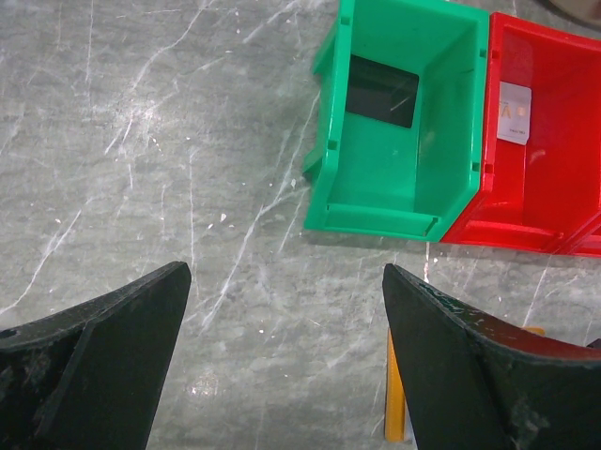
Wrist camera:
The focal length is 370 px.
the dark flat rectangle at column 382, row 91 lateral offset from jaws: right by 73 millimetres
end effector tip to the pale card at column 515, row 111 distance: 335 millimetres
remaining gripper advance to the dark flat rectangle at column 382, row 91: 235 millimetres
